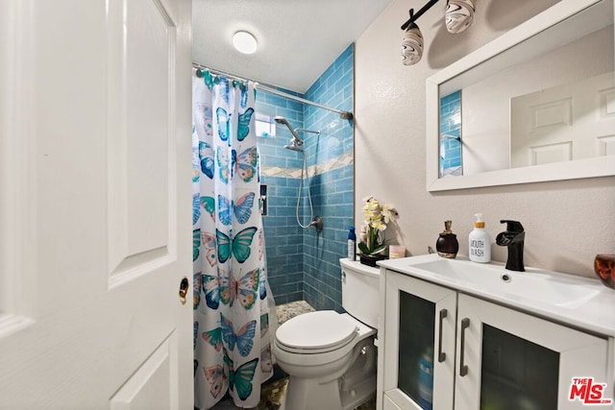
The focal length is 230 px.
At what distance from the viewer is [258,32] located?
5.39 feet

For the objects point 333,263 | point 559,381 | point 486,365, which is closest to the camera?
point 559,381

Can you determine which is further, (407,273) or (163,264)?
(407,273)

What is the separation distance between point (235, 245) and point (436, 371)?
1.14m

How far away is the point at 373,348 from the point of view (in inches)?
52.9

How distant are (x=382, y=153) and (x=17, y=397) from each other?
1.56 metres

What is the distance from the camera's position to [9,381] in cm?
23

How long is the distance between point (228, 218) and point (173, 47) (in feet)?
3.13

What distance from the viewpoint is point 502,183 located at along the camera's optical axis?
0.89 meters

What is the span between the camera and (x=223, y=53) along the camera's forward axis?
72.5 inches

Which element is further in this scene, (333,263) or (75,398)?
(333,263)

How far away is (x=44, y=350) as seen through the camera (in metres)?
0.27

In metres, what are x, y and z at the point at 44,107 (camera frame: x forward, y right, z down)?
(0.28, -0.32, -0.12)

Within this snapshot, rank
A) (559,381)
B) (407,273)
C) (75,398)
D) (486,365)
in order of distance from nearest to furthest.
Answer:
(75,398)
(559,381)
(486,365)
(407,273)

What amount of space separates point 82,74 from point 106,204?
7.5 inches

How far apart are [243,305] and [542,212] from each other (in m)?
1.47

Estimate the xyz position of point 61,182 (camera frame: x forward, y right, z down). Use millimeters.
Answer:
(298, -318, -29)

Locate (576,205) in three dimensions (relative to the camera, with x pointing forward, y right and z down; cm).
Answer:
(74, 86, 0)

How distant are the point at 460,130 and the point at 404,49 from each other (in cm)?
48

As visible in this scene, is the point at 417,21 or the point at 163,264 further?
the point at 417,21

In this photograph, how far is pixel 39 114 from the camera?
274mm

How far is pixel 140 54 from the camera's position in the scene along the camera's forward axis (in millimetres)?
464

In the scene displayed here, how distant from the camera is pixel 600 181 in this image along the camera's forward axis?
2.28ft
